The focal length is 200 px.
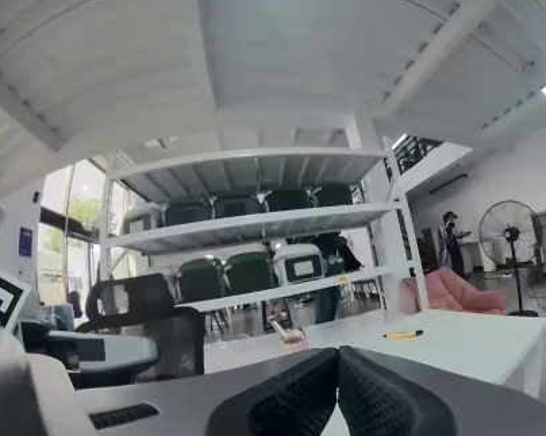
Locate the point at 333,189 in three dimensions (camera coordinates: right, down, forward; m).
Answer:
(0.426, -0.214, 1.444)

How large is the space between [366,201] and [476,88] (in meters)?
2.279

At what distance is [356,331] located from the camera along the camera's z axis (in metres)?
1.267

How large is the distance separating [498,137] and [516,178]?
1.115m

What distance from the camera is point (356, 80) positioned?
1961mm

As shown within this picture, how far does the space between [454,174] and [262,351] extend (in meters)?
5.597

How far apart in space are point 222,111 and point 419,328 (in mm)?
2482

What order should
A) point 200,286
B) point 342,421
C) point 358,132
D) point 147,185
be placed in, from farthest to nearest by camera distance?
point 358,132, point 147,185, point 200,286, point 342,421

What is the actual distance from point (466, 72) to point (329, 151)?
86.08 inches

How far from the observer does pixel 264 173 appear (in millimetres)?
1661

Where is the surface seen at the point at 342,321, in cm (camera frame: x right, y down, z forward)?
(58.4, 93.1, 160.0)

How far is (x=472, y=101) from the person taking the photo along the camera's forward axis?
1843mm

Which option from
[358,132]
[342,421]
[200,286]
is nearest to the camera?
[342,421]

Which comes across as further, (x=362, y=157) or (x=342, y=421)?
(x=362, y=157)

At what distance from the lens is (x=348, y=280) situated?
1129 millimetres

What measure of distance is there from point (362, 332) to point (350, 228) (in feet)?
3.278

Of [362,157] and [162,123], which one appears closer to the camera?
[362,157]

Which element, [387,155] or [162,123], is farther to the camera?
[162,123]

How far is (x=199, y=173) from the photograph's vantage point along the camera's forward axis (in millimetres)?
1535

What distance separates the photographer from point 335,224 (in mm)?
1717

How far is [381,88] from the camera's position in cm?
201.7

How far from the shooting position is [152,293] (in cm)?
79.6

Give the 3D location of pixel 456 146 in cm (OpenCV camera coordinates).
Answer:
(353.9, -162.0, 299.9)
